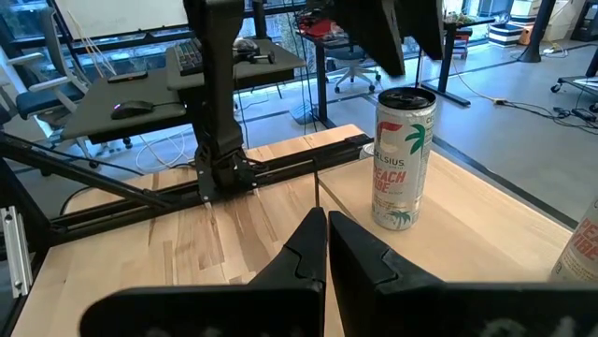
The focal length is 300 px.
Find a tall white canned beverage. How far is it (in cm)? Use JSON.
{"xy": [405, 103], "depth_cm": 28.9}
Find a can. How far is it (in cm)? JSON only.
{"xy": [576, 266], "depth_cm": 25.7}
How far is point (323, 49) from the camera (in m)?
2.514
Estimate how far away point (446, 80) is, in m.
3.162
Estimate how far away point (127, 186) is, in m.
0.597
